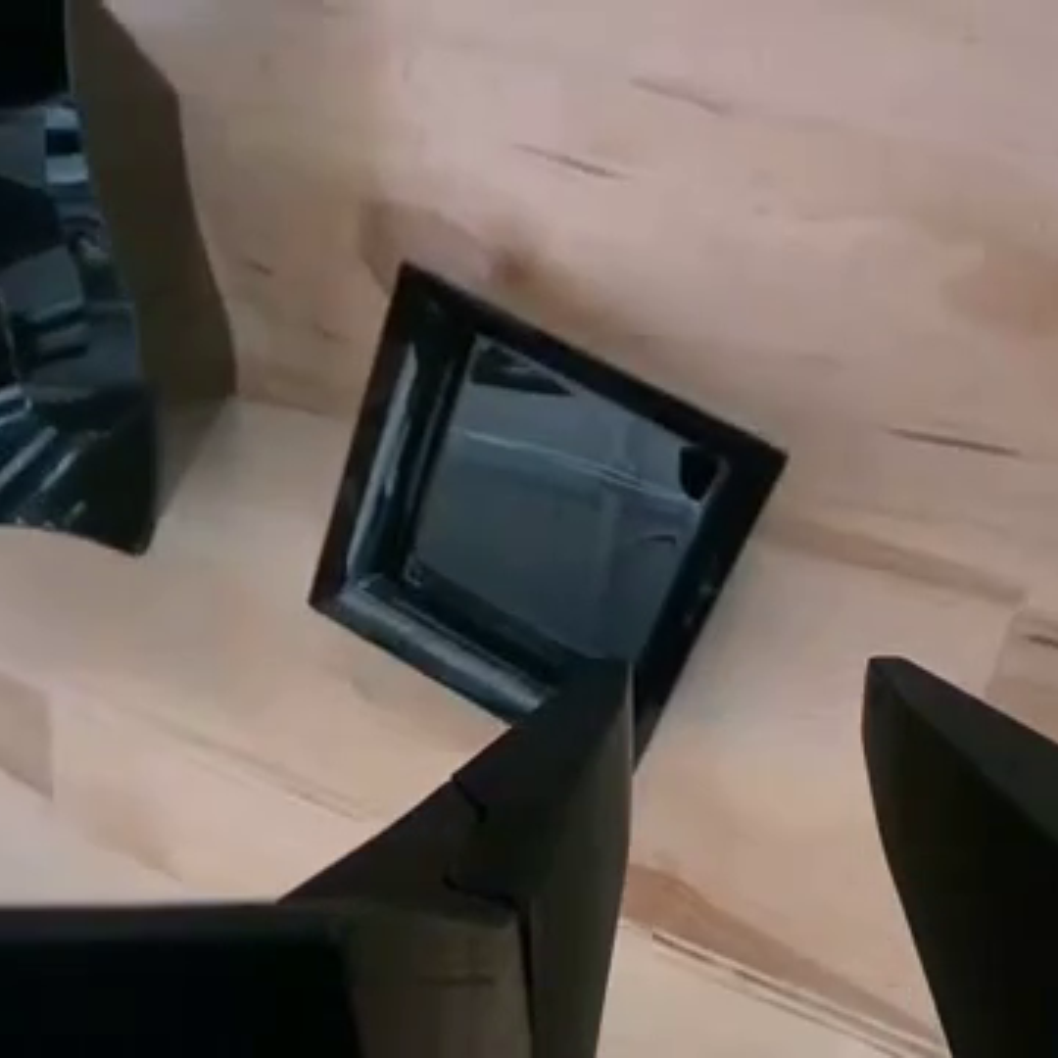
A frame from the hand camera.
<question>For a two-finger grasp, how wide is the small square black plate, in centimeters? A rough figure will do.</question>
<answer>Somewhere near 6 cm.</answer>
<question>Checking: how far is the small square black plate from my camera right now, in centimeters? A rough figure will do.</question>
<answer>Looks like 15 cm.</answer>
